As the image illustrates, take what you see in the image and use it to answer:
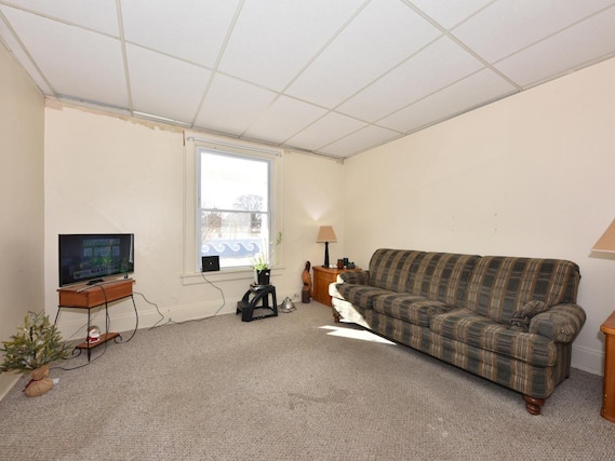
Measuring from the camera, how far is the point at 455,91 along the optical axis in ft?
8.61

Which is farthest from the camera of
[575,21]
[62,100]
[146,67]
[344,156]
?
[344,156]

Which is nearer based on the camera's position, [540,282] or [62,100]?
[540,282]

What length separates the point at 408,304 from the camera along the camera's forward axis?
2563 mm

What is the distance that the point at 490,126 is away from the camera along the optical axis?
2879 mm

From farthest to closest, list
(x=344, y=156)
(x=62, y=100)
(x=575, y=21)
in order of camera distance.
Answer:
(x=344, y=156)
(x=62, y=100)
(x=575, y=21)

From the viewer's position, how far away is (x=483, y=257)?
9.13 feet

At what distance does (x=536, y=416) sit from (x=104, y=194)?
4318mm

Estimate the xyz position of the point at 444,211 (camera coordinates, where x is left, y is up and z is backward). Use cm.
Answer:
(-169, 24, -328)

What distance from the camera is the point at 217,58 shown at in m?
2.12

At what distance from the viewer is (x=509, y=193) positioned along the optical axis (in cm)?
274

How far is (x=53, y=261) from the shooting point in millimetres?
2719

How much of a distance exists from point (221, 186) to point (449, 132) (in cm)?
306

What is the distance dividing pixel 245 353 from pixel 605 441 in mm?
2523

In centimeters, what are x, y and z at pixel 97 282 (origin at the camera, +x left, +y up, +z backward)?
(212, -52, -262)

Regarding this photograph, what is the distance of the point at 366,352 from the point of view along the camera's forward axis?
8.57 feet

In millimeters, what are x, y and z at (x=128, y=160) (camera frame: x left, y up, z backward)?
(2142, 837, -3095)

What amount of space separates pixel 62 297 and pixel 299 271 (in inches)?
117

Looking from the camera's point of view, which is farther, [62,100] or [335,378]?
[62,100]

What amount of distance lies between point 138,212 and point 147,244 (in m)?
0.41

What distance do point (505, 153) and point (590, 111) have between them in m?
0.64

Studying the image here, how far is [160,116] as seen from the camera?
10.4ft
